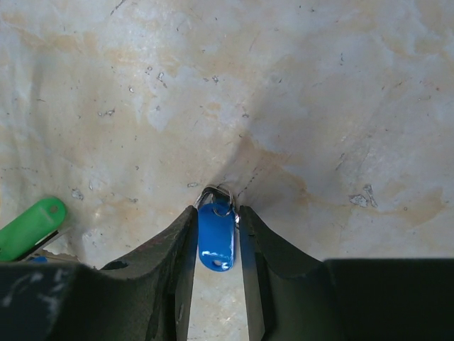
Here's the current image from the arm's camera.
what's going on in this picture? a black gripper is reaching down around a small blue tag-like object on a pale, marbled surface, with a green object off to the left.
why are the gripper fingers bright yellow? they aren't yellow, the gripper fingers are black.
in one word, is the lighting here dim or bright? dim
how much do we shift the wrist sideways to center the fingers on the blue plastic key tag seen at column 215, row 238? left: 0.3 cm
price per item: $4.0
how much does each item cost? each item costs $4.0.
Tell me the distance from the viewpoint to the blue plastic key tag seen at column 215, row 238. 15.1 cm
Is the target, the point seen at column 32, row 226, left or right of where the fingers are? left
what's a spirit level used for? it's used to check whether a surface is perfectly horizontal or vertical.
